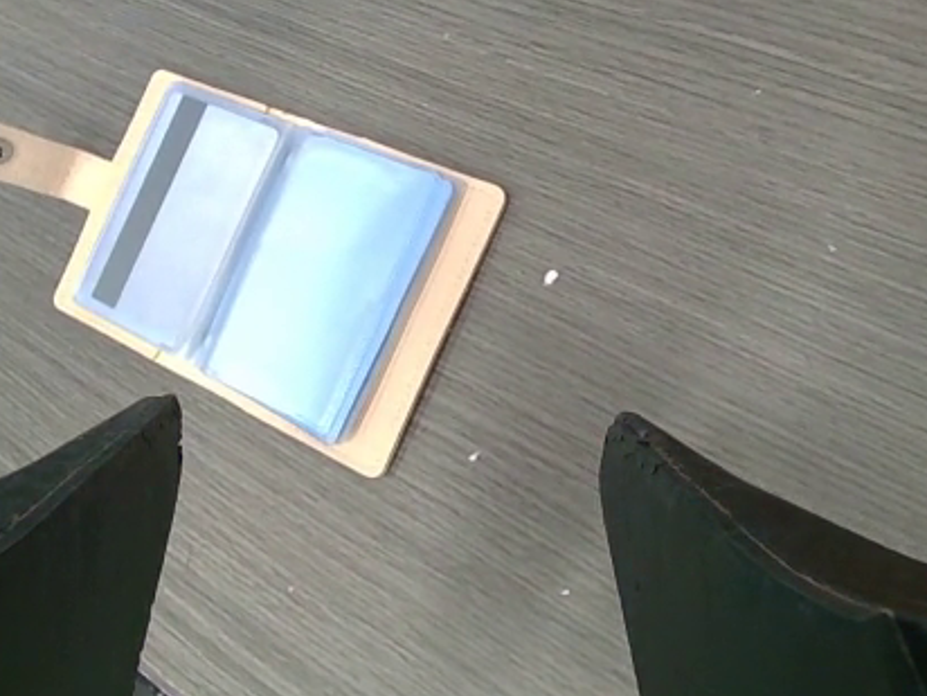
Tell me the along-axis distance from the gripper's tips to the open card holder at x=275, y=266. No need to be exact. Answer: 13 centimetres.
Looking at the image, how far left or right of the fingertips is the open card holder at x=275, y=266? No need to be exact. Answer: Left: 4 centimetres.
